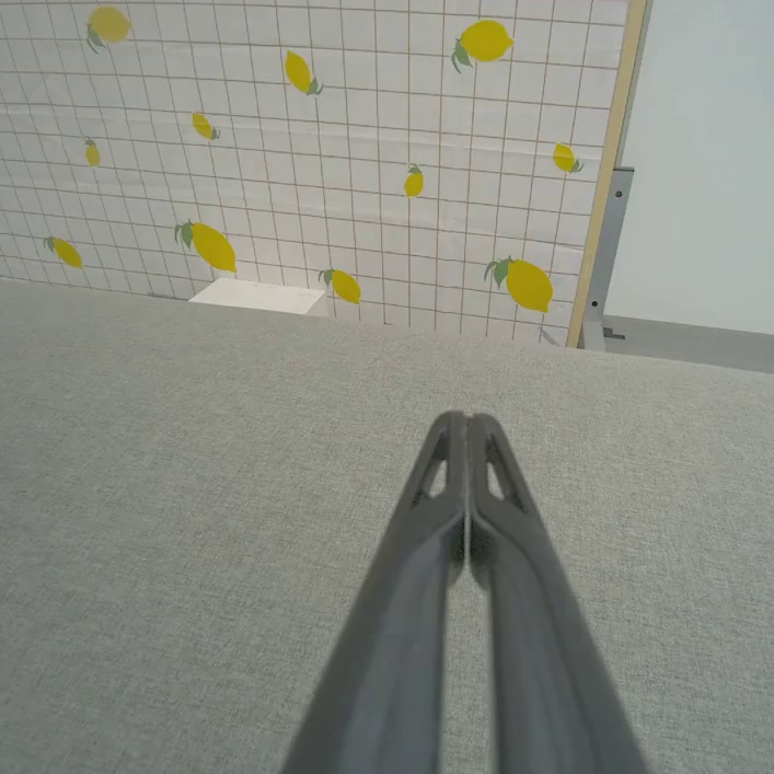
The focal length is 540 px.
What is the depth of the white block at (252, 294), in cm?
99.4
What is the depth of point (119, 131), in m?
0.903
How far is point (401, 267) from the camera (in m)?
0.945
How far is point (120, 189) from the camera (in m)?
0.964
